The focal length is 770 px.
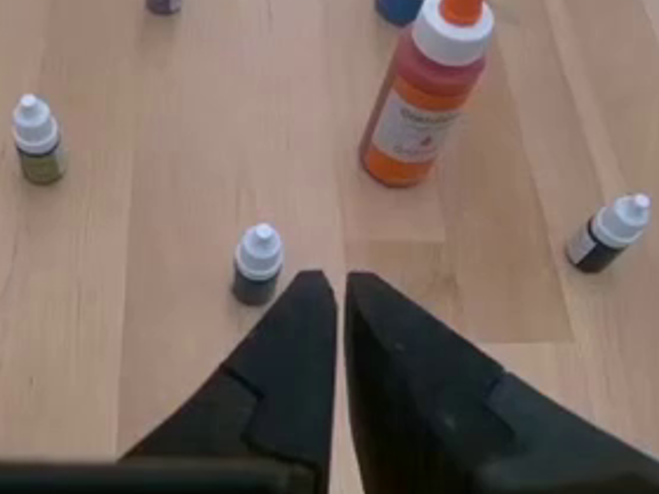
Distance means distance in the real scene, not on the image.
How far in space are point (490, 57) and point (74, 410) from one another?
0.887 feet

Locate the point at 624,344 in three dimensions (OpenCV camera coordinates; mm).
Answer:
(123, 40, 338)

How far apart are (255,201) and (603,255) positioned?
0.151 metres

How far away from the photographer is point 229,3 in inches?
15.52

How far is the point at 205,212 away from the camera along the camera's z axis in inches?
13.09

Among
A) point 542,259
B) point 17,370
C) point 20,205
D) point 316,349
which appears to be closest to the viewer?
point 316,349

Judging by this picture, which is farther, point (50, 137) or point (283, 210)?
point (283, 210)

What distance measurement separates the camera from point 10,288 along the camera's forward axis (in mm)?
301

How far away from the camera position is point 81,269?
31.0cm

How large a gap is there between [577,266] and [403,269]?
0.079m

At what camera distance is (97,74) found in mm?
358

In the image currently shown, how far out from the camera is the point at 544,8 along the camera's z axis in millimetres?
431

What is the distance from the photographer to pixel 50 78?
352mm

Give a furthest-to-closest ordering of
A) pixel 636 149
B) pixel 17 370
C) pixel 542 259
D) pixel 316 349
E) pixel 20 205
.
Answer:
1. pixel 636 149
2. pixel 542 259
3. pixel 20 205
4. pixel 17 370
5. pixel 316 349

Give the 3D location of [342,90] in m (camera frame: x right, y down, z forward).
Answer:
(0.006, -0.078, 0.379)

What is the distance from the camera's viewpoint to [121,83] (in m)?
0.358

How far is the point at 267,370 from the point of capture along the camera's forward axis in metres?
0.078

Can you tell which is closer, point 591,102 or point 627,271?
point 627,271

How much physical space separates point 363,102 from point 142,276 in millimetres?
141

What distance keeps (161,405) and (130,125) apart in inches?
5.22

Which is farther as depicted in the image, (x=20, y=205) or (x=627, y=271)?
(x=627, y=271)

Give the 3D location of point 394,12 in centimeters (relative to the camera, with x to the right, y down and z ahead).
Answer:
(3.3, -12.3, 39.9)

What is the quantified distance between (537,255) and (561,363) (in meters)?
0.050
